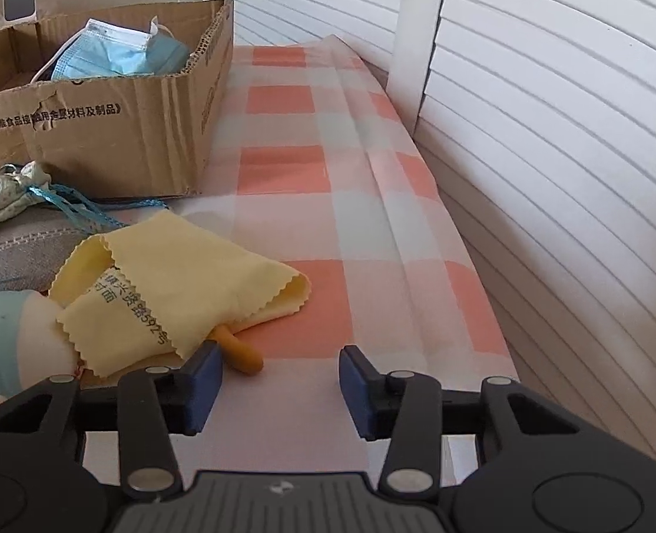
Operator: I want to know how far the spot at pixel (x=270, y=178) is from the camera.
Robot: 10.6 in, roughly.
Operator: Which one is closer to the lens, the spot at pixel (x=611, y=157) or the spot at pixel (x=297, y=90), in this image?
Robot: The spot at pixel (x=611, y=157) sits closer.
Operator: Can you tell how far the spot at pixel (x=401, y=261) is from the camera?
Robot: 8.9 in.
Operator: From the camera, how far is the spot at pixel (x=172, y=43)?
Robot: I'd say 13.5 in.
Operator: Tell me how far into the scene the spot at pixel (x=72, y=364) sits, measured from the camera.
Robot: 5.4 in or so.
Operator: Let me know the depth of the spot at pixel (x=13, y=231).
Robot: It's roughly 7.3 in from the lens.
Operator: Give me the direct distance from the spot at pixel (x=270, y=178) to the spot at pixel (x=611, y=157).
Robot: That's roughly 9.0 in.
